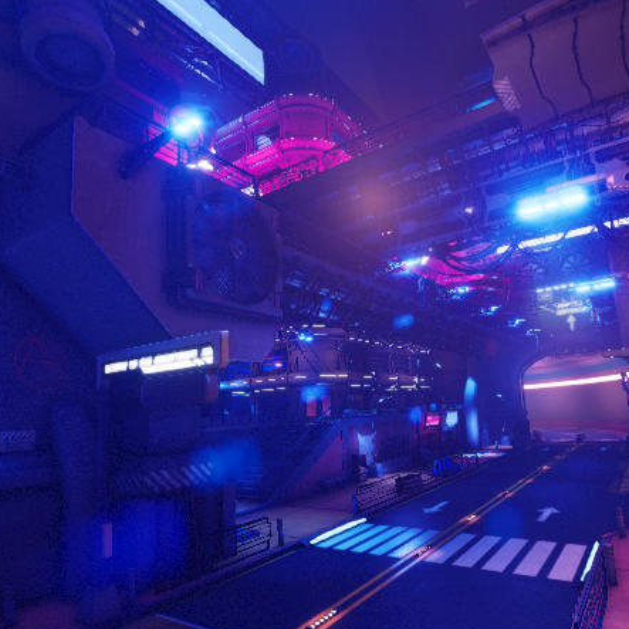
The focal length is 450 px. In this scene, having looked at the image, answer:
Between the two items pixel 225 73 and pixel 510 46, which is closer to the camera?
pixel 510 46

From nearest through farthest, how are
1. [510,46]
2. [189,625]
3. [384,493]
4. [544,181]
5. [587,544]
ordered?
[510,46] < [189,625] < [587,544] < [544,181] < [384,493]

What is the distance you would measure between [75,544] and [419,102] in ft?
247

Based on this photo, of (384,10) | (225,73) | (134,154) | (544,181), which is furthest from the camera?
(384,10)

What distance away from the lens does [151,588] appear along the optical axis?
14.4m

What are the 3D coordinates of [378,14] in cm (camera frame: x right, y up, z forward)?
(1019, 4455, 7151)

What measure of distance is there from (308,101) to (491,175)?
2969 cm

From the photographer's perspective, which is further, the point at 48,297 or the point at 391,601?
the point at 48,297

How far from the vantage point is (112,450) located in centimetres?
1717

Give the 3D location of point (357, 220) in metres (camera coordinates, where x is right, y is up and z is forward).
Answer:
(2.82, 5.67, 28.50)

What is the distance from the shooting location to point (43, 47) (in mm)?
16339

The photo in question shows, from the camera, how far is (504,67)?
33.5 ft

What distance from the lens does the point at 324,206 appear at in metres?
28.5

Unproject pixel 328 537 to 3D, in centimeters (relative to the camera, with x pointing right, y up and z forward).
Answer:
(69, -966, 1892)

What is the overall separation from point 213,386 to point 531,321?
51.3 metres

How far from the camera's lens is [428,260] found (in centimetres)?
6154

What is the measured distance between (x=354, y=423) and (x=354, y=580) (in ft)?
64.2

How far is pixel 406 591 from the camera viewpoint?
12.6m

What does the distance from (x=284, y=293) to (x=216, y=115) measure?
133 feet

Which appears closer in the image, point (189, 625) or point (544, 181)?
point (189, 625)

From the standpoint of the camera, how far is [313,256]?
21374mm

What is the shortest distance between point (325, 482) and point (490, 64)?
234 feet

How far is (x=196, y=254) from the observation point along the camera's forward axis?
14935 millimetres
